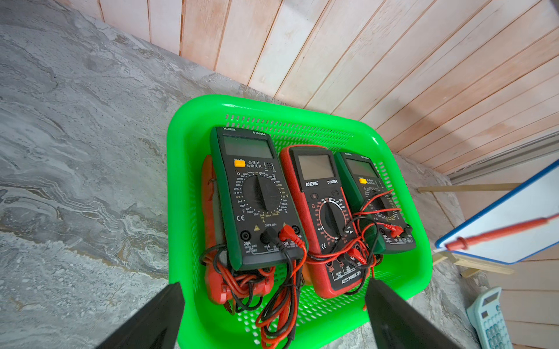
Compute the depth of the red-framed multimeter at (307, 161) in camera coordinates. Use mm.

Seen from the camera, the red-framed multimeter at (307, 161) lies at a depth of 269 mm.

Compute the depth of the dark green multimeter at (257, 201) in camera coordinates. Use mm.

Seen from the camera, the dark green multimeter at (257, 201) lies at a depth of 204 mm.

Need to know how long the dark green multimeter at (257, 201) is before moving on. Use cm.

The real-world length of the dark green multimeter at (257, 201) comes to approximately 16.4 cm.

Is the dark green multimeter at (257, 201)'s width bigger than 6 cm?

Yep.

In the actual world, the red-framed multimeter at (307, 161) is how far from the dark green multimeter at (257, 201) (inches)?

distance from the red-framed multimeter at (307, 161) to the dark green multimeter at (257, 201) is roughly 4.0 in

